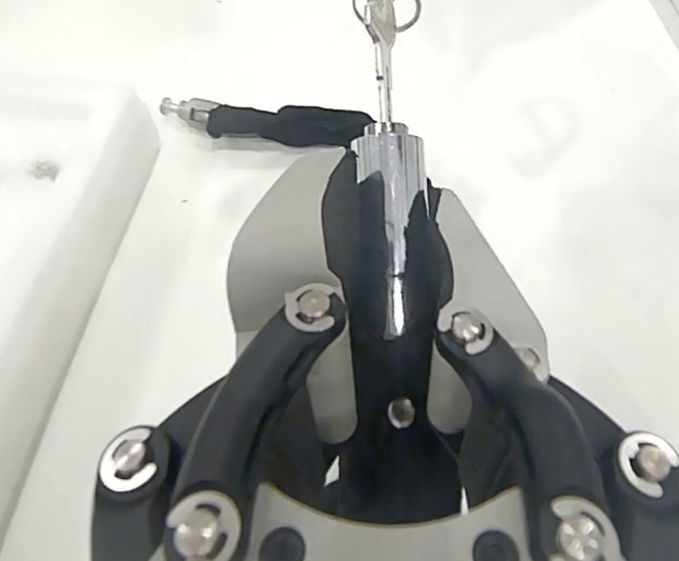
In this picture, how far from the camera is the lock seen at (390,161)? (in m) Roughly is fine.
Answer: 0.12 m.
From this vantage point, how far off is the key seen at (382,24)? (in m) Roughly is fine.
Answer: 0.13 m.
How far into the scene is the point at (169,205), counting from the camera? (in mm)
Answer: 273 mm.
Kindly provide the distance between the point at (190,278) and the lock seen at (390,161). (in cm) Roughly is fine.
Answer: 16 cm.
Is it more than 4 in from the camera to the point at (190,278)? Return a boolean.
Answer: True
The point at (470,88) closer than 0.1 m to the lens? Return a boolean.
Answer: False
